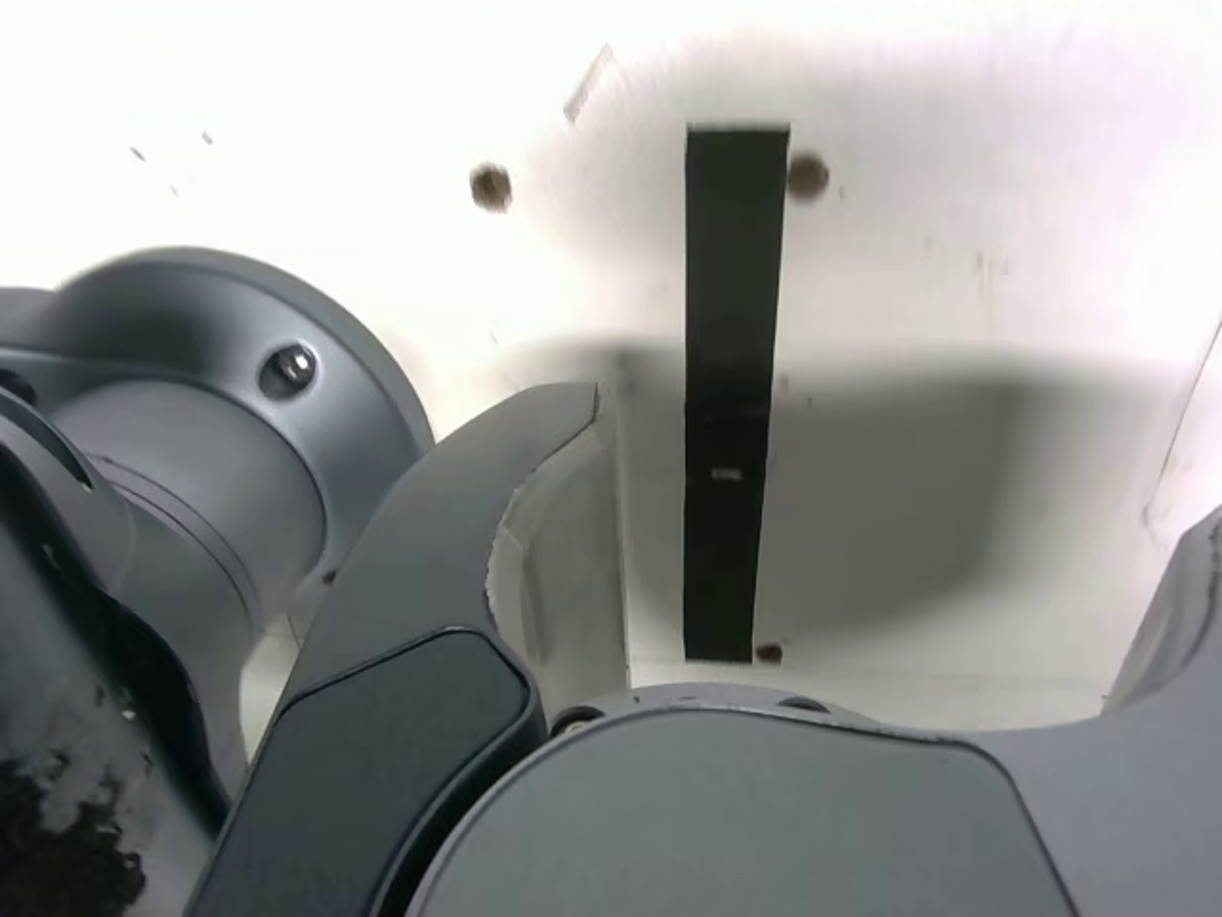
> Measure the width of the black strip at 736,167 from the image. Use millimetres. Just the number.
20
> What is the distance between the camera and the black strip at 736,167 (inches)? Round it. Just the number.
6
